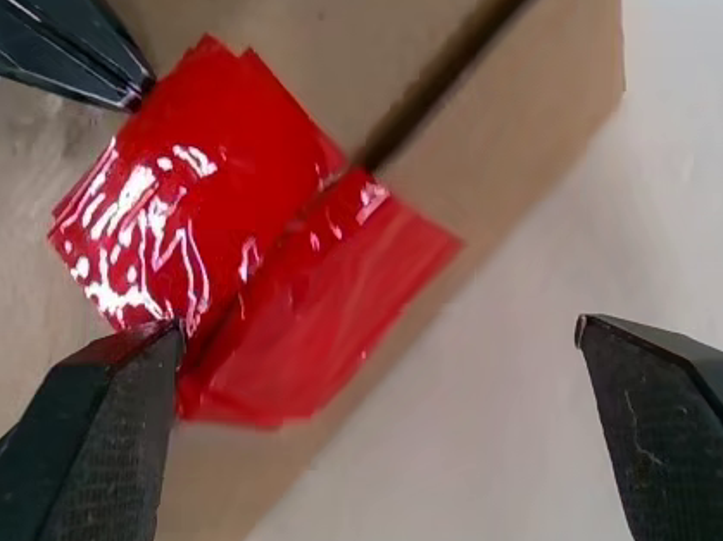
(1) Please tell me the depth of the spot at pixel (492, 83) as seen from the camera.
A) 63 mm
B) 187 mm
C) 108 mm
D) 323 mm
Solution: C) 108 mm
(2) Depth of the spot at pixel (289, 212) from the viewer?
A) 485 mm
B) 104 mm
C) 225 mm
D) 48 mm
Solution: B) 104 mm
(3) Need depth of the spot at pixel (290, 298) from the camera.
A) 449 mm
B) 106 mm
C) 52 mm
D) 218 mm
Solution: B) 106 mm
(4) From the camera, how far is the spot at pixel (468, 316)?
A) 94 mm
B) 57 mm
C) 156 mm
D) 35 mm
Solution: C) 156 mm
